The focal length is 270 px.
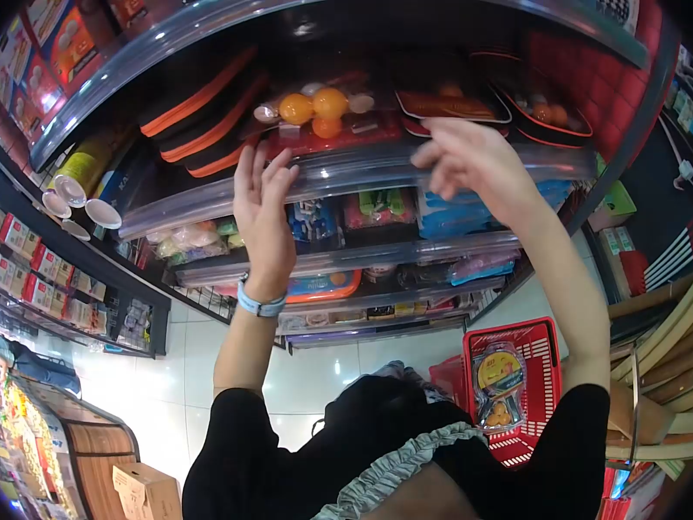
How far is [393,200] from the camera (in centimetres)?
50.7

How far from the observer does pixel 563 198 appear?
40.0 centimetres

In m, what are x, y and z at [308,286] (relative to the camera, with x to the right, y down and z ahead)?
(-0.102, 0.070, 0.701)

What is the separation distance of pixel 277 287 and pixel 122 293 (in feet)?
5.386

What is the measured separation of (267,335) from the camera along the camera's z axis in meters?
0.314

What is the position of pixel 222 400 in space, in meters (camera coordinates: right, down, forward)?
(-0.162, 0.185, 0.288)

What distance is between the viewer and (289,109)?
0.273 meters

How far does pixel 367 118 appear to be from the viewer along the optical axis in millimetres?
317

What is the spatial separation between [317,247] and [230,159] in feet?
0.863

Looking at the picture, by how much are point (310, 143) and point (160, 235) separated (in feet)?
1.314

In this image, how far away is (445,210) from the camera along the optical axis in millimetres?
444

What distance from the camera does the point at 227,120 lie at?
27.8cm

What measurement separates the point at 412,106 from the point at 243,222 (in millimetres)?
258

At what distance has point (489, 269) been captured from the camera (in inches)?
27.48

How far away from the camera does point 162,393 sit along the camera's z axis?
136.7 centimetres

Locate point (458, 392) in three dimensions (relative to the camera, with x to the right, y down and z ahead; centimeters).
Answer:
(42.8, 50.6, 86.2)
